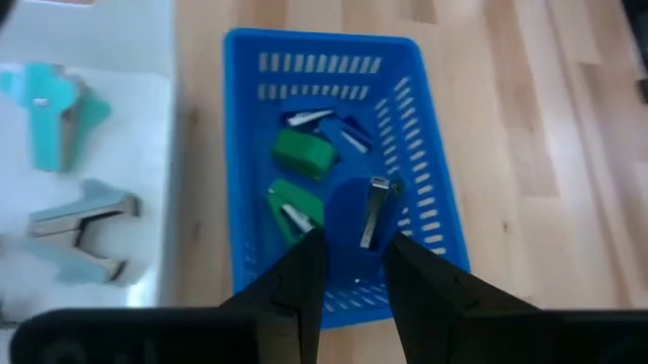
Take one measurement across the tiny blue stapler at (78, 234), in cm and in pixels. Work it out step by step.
Actual size ≈ 4.9 cm
Edges: (67, 276), (93, 180)
Size in pixels = √((93 − 67)² + (276 − 180)²) = 99 px
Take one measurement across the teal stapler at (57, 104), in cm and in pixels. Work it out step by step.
Actual size ≈ 5.2 cm
Edges: (39, 62), (78, 152)
Size in pixels = √((78 − 39)² + (152 − 62)²) = 98 px
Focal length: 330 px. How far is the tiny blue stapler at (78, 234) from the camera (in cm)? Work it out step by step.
Depth = focal length × actual size ÷ size in pixels = 330 × 4.9 ÷ 99 = 16.3 cm
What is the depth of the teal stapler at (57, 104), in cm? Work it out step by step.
Depth = focal length × actual size ÷ size in pixels = 330 × 5.2 ÷ 98 = 17.5 cm
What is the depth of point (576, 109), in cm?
29.3
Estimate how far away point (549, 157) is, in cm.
27.0
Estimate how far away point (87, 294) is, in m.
0.170
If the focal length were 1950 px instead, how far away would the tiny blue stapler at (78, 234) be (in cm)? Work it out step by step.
Depth = focal length × actual size ÷ size in pixels = 1950 × 4.9 ÷ 99 = 96.5 cm
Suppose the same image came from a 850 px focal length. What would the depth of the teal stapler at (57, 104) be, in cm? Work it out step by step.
Depth = focal length × actual size ÷ size in pixels = 850 × 5.2 ÷ 98 = 45.1 cm
